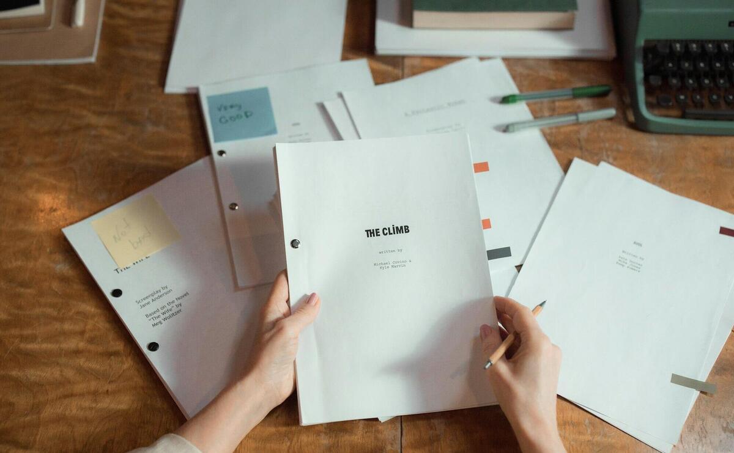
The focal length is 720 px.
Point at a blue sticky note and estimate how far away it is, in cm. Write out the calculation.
Pixel: (241, 114)
Endpoints: (209, 117), (272, 112)
Apparent span = √((272 − 209)² + (117 − 112)²) = 63 px
True span ≈ 7.8 cm
Depth = focal length × true span / apparent span = 720 × 7.8 / 63 = 89.1 cm
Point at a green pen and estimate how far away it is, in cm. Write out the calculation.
Pixel: (560, 94)
Endpoints: (500, 101), (610, 89)
Apparent span = √((610 − 500)² + (101 − 89)²) = 111 px
True span ≈ 13.8 cm
Depth = focal length × true span / apparent span = 720 × 13.8 / 111 = 89.5 cm
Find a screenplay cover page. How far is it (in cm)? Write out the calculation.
Pixel: (385, 276)
Endpoints: (374, 139), (400, 412)
Apparent span = √((400 − 374)² + (412 − 139)²) = 274 px
True span ≈ 28.3 cm
Depth = focal length × true span / apparent span = 720 × 28.3 / 274 = 74.4 cm
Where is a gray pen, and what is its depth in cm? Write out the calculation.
Pixel: (564, 118)
Endpoints: (504, 129), (616, 111)
Apparent span = √((616 − 504)² + (129 − 111)²) = 113 px
True span ≈ 13.8 cm
Depth = focal length × true span / apparent span = 720 × 13.8 / 113 = 87.9 cm
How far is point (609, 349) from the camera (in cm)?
76.4
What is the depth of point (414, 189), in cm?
76.5
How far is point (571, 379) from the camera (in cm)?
75.3
